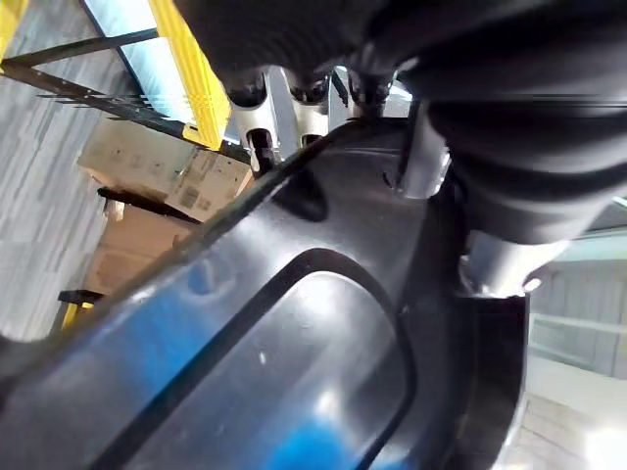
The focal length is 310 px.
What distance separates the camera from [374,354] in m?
0.178

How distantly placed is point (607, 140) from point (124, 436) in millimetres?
160

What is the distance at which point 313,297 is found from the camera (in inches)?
5.88

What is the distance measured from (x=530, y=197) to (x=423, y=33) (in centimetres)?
5.7

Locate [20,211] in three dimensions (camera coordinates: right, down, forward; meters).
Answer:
(-1.004, -0.136, 1.020)

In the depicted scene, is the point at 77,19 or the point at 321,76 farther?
the point at 77,19

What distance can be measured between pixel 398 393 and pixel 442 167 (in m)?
0.139

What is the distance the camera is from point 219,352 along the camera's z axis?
4.62 inches

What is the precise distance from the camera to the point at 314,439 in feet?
0.508

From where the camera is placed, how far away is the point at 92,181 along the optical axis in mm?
1346

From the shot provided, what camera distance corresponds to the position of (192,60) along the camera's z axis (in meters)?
0.398

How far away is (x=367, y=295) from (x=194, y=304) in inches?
3.77

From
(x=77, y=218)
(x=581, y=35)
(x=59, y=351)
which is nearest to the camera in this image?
(x=581, y=35)

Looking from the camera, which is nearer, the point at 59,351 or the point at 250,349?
the point at 59,351

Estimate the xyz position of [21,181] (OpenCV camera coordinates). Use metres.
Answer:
(-0.970, -0.230, 0.987)

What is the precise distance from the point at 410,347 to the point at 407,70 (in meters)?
0.164

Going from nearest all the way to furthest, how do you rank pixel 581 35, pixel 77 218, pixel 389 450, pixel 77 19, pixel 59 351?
pixel 581 35
pixel 59 351
pixel 389 450
pixel 77 19
pixel 77 218

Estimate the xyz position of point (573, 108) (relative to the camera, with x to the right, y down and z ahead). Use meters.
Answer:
(0.061, -0.034, 0.072)

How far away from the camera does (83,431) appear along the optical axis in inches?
3.51

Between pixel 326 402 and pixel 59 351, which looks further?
pixel 326 402

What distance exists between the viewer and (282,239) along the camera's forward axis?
0.135 meters

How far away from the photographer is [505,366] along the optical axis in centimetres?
21.4

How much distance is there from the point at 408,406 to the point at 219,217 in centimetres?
16.6
